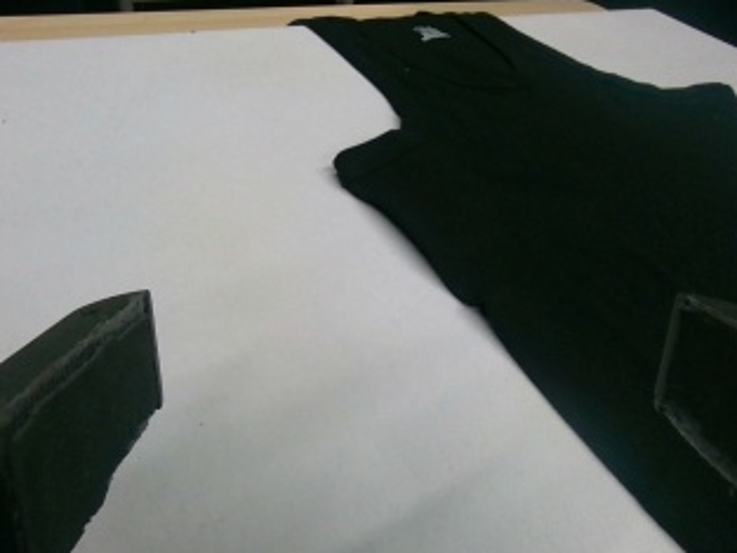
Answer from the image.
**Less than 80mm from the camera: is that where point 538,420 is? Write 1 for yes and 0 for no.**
0

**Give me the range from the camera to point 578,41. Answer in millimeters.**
502mm

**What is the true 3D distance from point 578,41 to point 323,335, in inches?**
17.9in

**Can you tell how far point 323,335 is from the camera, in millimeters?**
197mm

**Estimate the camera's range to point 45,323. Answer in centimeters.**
18.0cm

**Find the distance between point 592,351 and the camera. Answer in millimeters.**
212mm

